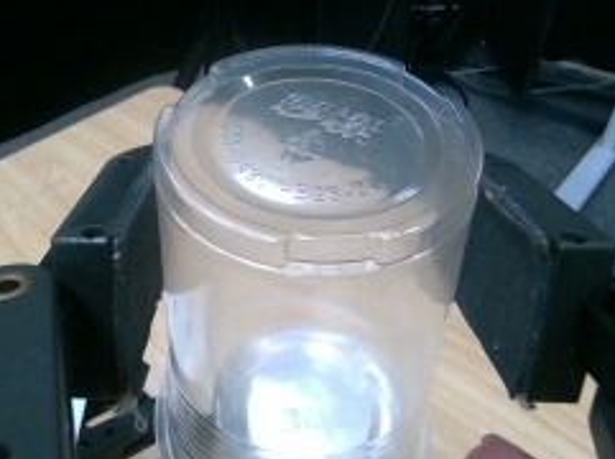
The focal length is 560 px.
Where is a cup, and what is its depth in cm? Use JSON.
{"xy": [320, 156], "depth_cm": 8.5}
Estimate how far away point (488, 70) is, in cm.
199.7
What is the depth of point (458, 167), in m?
0.082
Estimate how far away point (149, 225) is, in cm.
8.6
